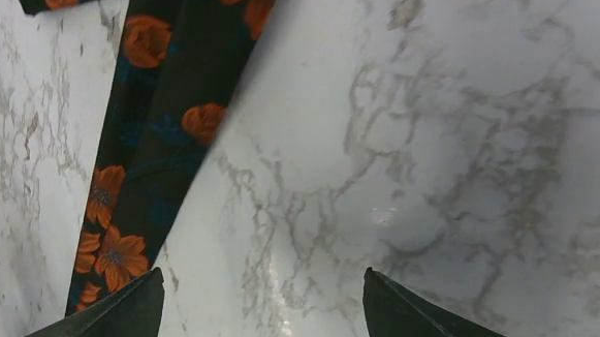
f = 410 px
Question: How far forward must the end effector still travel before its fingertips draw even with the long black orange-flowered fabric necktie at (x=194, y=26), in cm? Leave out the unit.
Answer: 8.0

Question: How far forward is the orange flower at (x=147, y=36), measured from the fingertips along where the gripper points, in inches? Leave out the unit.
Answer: 3.5

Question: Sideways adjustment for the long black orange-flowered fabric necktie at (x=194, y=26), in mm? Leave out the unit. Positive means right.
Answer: -26

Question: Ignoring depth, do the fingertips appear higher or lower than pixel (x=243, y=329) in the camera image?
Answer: higher

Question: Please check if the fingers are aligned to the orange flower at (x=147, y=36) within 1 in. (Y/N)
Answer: N

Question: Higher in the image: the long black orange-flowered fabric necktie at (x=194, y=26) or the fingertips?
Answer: the long black orange-flowered fabric necktie at (x=194, y=26)

